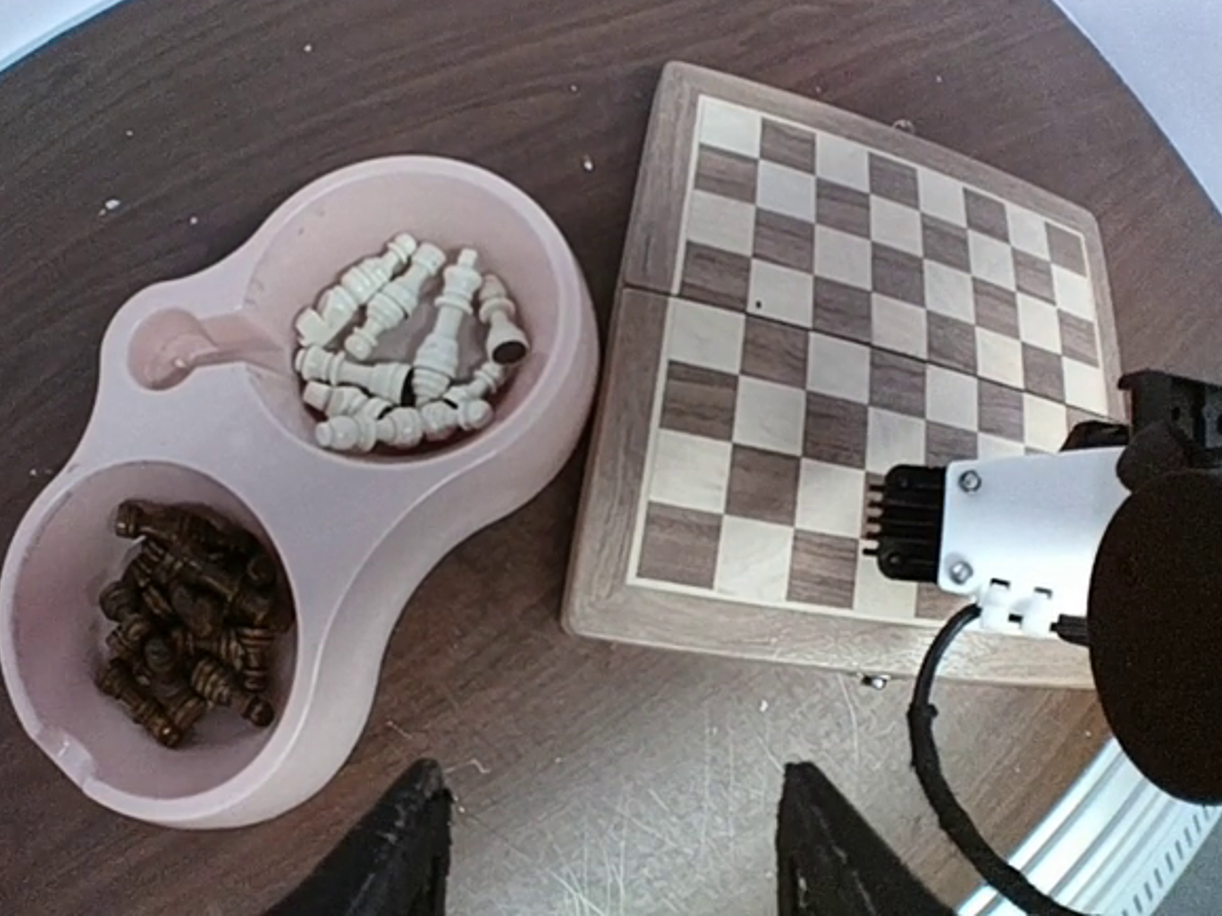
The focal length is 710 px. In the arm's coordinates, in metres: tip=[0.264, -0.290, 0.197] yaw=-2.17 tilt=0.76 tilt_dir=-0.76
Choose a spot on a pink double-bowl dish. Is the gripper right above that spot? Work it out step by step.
Pink double-bowl dish: at (201, 418)
Going straight down, the gripper lands at: (544, 708)
Error right in the image ~ -0.131 m
Error up in the image ~ 0.095 m
Image right, in the arm's axes = (cos(yaw), sin(yaw)) = (cos(-2.17), sin(-2.17)) = (-0.564, -0.826)
Image up, in the arm's axes = (-sin(yaw), cos(yaw)) = (0.826, -0.564)
Move = error right * image right + error up * image up = -0.131 * (-0.564, -0.826) + 0.095 * (0.826, -0.564) = (0.152, 0.055) m
New position = tip + move = (0.264, -0.290) + (0.152, 0.055) = (0.416, -0.235) m
Distance to move = sqrt(0.152**2 + 0.055**2) = 0.162 m
Lined up (within 0.02 m)? 0.162 >= 0.02, so no
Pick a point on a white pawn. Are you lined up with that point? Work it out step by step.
White pawn: at (435, 357)
Going straight down, the gripper lands at: (544, 708)
Error right in the image ~ -0.048 m
Error up in the image ~ 0.133 m
Image right, in the arm's axes = (cos(yaw), sin(yaw)) = (cos(-2.17), sin(-2.17)) = (-0.564, -0.826)
Image up, in the arm's axes = (-sin(yaw), cos(yaw)) = (0.826, -0.564)
Move = error right * image right + error up * image up = -0.048 * (-0.564, -0.826) + 0.133 * (0.826, -0.564) = (0.137, -0.035) m
New position = tip + move = (0.264, -0.290) + (0.137, -0.035) = (0.401, -0.325) m
Distance to move = sqrt(0.137**2 + (-0.035)**2) = 0.141 m
Lined up (within 0.02 m)? 0.141 >= 0.02, so no
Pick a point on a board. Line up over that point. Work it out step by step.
Board: at (853, 302)
Going straight down, the gripper lands at: (544, 708)
Error right in the image ~ 0.134 m
Error up in the image ~ 0.175 m
Image right, in the arm's axes = (cos(yaw), sin(yaw)) = (cos(-2.17), sin(-2.17)) = (-0.564, -0.826)
Image up, in the arm's axes = (-sin(yaw), cos(yaw)) = (0.826, -0.564)
Move = error right * image right + error up * image up = 0.134 * (-0.564, -0.826) + 0.175 * (0.826, -0.564) = (0.069, -0.209) m
New position = tip + move = (0.264, -0.290) + (0.069, -0.209) = (0.333, -0.499) m
Distance to move = sqrt(0.069**2 + (-0.209)**2) = 0.220 m
Lined up to begin with (within 0.02 m)? 0.220 >= 0.02, so no
